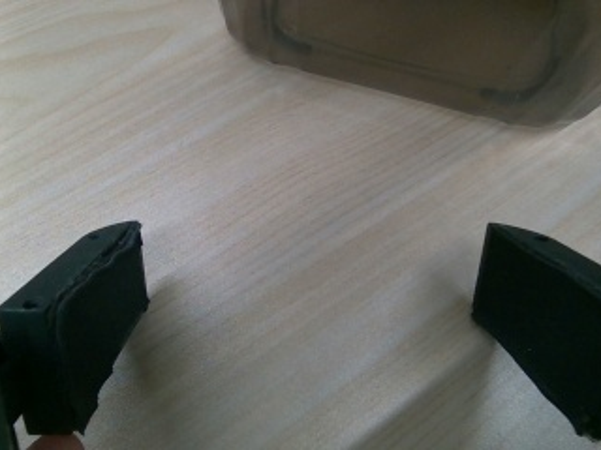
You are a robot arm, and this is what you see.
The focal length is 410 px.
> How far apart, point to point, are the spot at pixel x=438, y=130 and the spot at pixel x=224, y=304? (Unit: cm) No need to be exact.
9
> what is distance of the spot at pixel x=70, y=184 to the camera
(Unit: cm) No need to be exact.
12
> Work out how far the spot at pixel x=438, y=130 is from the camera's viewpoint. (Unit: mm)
134
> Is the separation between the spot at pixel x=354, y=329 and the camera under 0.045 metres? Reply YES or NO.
NO
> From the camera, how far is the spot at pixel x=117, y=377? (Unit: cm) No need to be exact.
9
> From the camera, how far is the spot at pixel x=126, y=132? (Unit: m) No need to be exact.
0.13
